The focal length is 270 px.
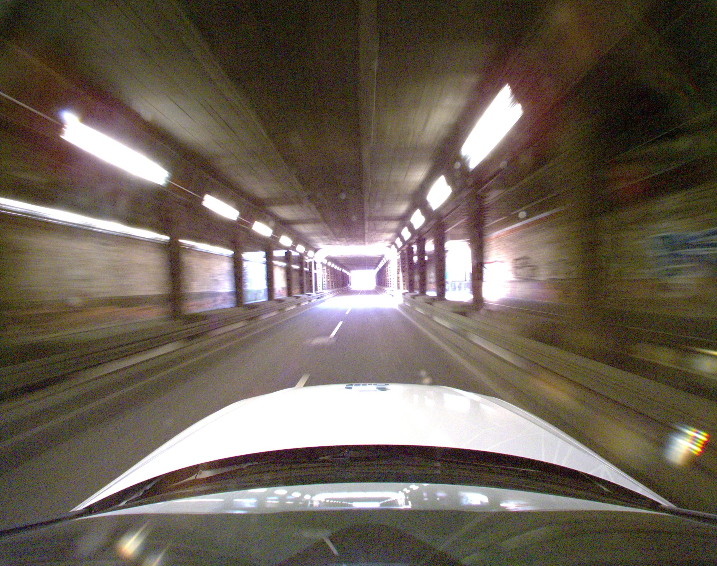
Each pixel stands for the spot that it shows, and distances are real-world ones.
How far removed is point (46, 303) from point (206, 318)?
6.51 meters

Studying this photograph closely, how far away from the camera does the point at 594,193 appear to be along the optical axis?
3233 millimetres

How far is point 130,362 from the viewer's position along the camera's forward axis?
498 centimetres

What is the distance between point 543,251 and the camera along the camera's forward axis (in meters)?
13.5

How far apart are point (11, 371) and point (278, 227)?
11600 mm

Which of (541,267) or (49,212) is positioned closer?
(49,212)

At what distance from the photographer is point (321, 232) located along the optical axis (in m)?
16.8

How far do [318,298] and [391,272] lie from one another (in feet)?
34.7

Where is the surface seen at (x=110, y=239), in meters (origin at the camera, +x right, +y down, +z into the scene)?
(-10.94, -1.78, 11.60)

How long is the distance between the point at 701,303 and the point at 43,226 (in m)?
20.2

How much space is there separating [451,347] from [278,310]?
9.77m

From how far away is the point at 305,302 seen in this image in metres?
19.1

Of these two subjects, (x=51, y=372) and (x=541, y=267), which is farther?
(x=541, y=267)

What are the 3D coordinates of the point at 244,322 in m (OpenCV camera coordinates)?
(-4.27, 1.44, 9.58)

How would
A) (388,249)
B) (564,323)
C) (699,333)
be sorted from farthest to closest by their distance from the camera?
1. (388,249)
2. (564,323)
3. (699,333)

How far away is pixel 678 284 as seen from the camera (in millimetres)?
7563

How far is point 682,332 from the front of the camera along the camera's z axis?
5638mm

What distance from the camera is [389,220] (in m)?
14.3

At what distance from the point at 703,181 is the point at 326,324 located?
38.3 ft

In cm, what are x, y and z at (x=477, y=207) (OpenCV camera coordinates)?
(284, -182, 670)

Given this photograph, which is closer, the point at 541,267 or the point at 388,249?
the point at 541,267

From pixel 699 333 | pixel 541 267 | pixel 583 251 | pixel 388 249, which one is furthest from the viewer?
pixel 388 249

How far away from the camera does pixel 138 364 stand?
16.6ft
